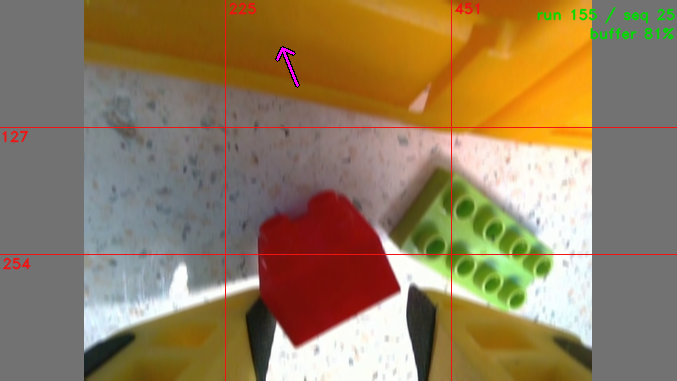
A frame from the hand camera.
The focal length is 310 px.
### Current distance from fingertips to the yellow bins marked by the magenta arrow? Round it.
Approx. 7 centimetres

